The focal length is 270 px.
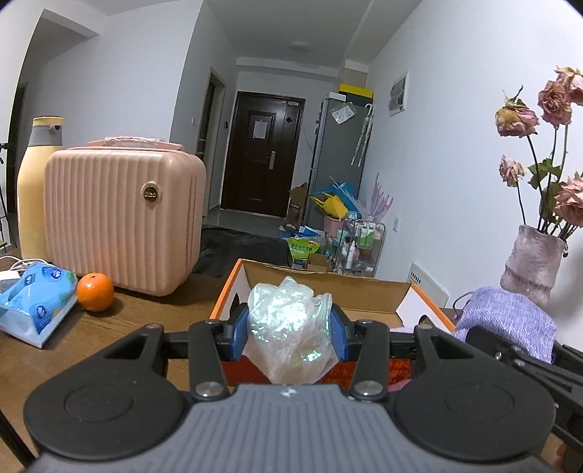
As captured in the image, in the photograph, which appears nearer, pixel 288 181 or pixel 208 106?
pixel 208 106

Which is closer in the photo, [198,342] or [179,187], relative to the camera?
[198,342]

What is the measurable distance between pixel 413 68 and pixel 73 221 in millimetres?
2221

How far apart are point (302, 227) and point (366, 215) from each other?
30.72 inches

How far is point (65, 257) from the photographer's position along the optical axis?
0.37 m

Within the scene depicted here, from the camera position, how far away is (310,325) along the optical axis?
0.437 ft

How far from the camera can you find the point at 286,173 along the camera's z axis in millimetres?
4634

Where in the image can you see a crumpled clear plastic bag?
(290, 328)

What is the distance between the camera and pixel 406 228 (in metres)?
1.60

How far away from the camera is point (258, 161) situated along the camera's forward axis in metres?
4.56

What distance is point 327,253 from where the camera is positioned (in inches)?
100.77

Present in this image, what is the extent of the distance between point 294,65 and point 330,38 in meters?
1.21

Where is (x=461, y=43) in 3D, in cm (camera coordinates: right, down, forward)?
(91.0, -106.2, 93.2)

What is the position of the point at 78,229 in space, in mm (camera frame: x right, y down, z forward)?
(-359, -23, 359)

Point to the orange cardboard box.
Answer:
(328, 287)

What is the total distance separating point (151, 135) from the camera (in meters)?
2.31

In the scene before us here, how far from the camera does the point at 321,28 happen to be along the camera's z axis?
2491 millimetres

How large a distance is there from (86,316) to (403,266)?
1606 millimetres

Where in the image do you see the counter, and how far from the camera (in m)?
(109,328), 0.311 m

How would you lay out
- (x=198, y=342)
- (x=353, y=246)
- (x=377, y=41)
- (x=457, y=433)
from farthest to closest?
(x=377, y=41)
(x=353, y=246)
(x=198, y=342)
(x=457, y=433)
